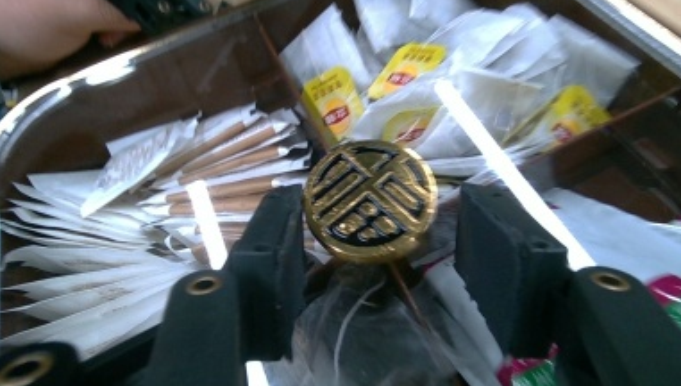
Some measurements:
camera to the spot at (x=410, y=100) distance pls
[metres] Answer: 0.145 m
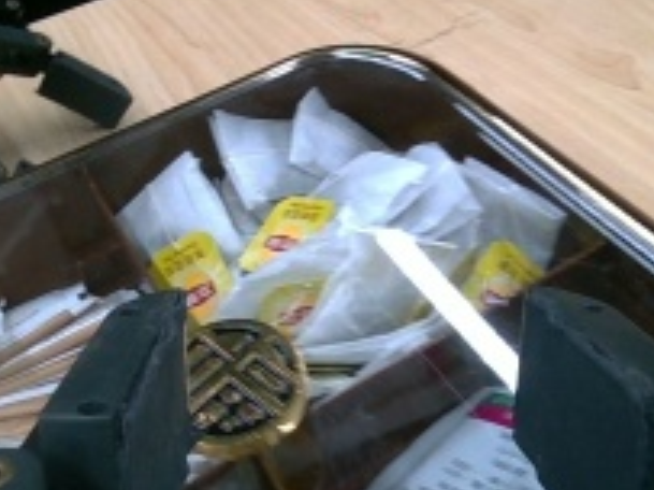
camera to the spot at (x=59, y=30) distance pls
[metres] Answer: 0.412 m
